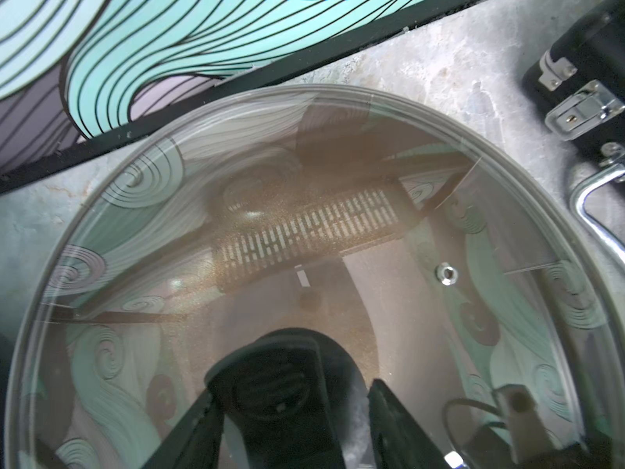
- So which is further, the surface at (385, 45) or the surface at (97, 214)?
= surface at (385, 45)
- distance camera the surface at (241, 46)
Use cm.
= 26.2
- Where along the depth axis is the surface at (479, 110), counting from the camera? Use cm.
= 26.2
- Of the two, the surface at (333, 273) and the surface at (168, 132), which is closest to the camera?
= surface at (168, 132)
- What is the Euclidean distance between the surface at (241, 46) and the surface at (97, 214)? Use cm.
= 20.7
- Range to the surface at (249, 101)? Use cm.
= 17.5
